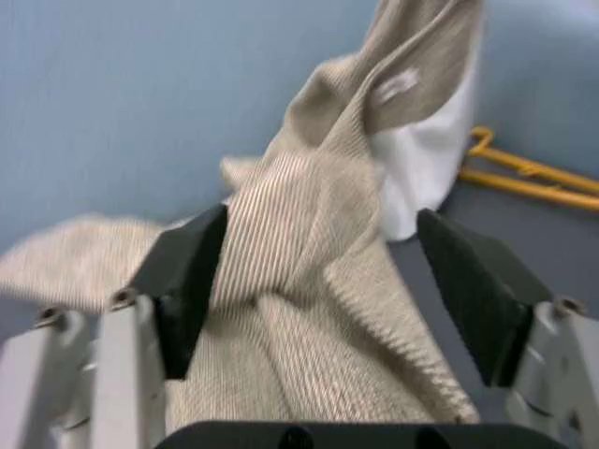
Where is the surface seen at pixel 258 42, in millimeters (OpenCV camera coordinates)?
(-74, -270, 592)

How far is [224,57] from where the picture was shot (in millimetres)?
570

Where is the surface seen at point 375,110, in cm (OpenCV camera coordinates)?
(8.8, -9.6, 33.5)

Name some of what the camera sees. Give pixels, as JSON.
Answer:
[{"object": "hanger", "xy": [533, 168]}, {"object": "garment", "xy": [309, 309]}, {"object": "white cloth", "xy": [426, 158]}]

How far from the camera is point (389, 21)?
11.65 inches

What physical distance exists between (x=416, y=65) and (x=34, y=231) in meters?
0.60

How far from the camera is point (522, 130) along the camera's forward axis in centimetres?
44.3

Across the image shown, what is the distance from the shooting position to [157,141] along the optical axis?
1.817ft

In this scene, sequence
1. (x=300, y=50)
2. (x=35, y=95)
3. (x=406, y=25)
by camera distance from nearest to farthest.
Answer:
1. (x=406, y=25)
2. (x=35, y=95)
3. (x=300, y=50)

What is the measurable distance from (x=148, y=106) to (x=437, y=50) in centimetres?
46.2

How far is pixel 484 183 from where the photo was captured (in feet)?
1.33

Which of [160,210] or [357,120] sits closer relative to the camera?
[357,120]

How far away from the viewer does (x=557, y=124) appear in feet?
1.38

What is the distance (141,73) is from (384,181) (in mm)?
427

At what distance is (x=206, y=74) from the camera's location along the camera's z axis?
56.3 centimetres

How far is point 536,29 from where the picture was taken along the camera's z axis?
401mm

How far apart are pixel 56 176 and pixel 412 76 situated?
0.55 m

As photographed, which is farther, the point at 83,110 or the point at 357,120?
the point at 83,110
